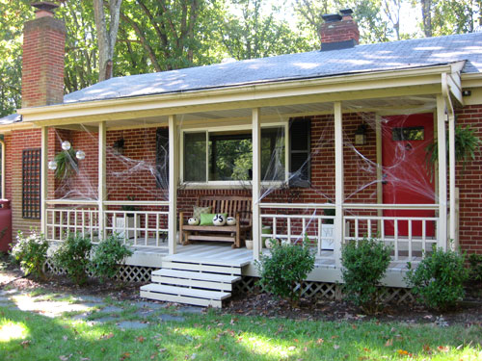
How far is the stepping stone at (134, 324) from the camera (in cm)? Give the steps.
Endpoints: (117, 325), (147, 325)
Actual size ≈ 37.8 cm
Size in pixels = 147 - 117 = 30 px
Focal length ≈ 480 px
Distance from the camera = focal length · actual size / size in pixels = 480 · 37.8 / 30 = 604.8 cm
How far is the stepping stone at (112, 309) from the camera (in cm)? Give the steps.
Endpoints: (101, 309), (123, 309)
Actual size ≈ 31.1 cm
Size in pixels = 123 - 101 = 22 px
Distance from the camera = focal length · actual size / size in pixels = 480 · 31.1 / 22 = 678.5 cm
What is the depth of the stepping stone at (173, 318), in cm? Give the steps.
Endpoints: (158, 317), (184, 318)
Actual size ≈ 34.4 cm
Size in pixels = √((184 - 158)² + (318 - 317)²) = 26 px
Distance from the camera = focal length · actual size / size in pixels = 480 · 34.4 / 26 = 635.1 cm
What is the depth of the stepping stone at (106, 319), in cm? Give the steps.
Endpoints: (93, 320), (119, 318)
Actual size ≈ 34.7 cm
Size in pixels = √((119 - 93)² + (320 - 318)²) = 26 px
Distance from the camera = focal length · actual size / size in pixels = 480 · 34.7 / 26 = 640.6 cm
